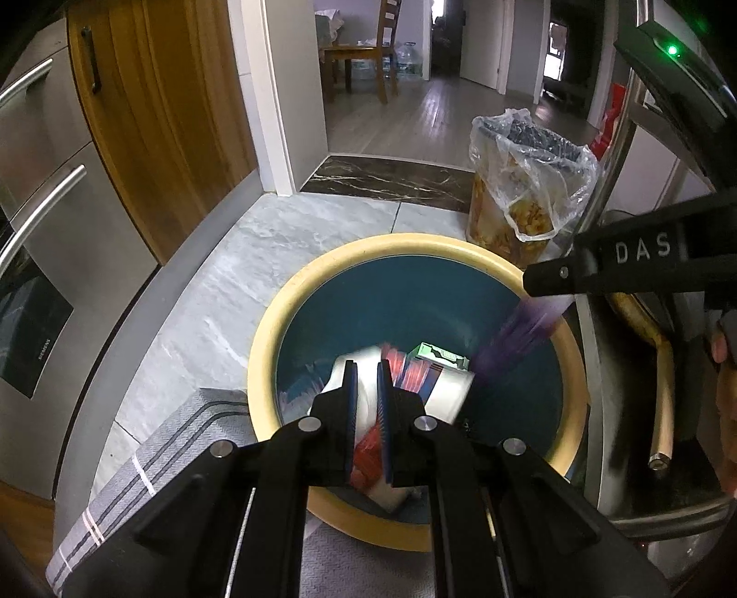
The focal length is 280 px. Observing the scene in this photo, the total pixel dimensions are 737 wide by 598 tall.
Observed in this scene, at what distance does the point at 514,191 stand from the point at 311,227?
18.99 inches

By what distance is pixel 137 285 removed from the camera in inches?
17.20

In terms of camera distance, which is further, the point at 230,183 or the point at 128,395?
the point at 230,183

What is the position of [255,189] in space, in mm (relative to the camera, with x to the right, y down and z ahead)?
(-330, -340, 770)

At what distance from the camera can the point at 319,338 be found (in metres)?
0.261

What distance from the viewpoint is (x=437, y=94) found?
175.9 centimetres

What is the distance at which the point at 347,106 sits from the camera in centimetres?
145.2

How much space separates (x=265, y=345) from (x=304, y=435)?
4.96 inches

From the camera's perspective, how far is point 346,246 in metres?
0.251

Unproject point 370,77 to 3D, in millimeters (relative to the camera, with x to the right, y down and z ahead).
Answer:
(59, -2204, 2155)

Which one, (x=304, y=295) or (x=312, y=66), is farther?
(x=312, y=66)

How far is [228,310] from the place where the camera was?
54.5 cm

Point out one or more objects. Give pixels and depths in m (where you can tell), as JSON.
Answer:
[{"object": "green carton", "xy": [440, 357]}, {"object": "clear plastic bag", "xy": [525, 184]}, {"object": "steel fridge", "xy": [42, 276]}, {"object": "grey striped mat", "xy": [152, 460], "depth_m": 0.164}]

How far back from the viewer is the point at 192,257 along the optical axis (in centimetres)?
58.8

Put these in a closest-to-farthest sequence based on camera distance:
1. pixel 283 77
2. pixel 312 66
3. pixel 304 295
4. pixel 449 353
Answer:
pixel 304 295 → pixel 449 353 → pixel 283 77 → pixel 312 66

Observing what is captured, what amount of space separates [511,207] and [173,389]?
2.361 ft

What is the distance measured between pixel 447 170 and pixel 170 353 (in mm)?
974

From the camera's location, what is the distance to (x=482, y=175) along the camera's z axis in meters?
0.452
